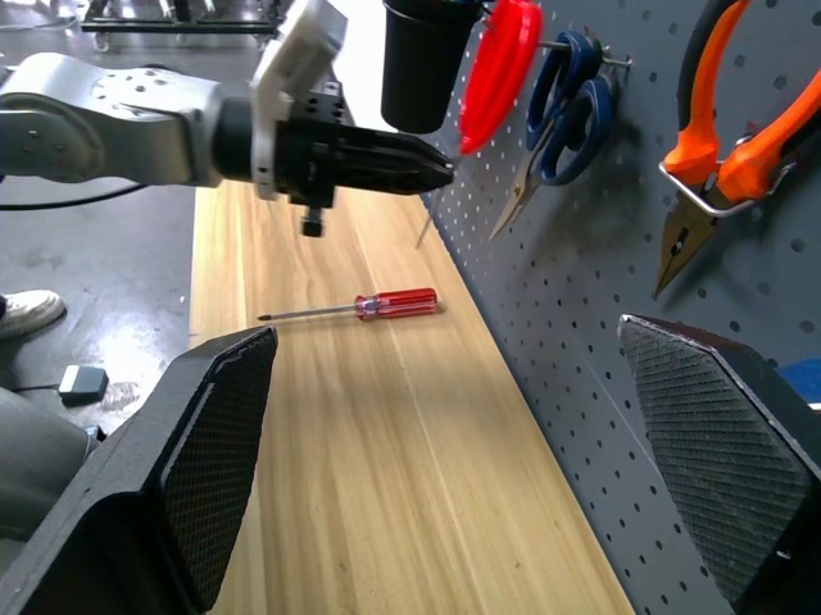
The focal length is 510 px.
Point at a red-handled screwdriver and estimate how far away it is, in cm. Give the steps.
Pixel: (417, 301)
Edges: (258, 318), (437, 300)
Span in pixels = √((437 - 258)² + (318 - 300)²) = 180 px
Actual span ≈ 18.0 cm
Depth = focal length · actual span / span in pixels = 510 · 18.0 / 180 = 51.0 cm
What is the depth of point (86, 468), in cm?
6.1
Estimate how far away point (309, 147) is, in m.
0.304
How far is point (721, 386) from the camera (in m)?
0.073
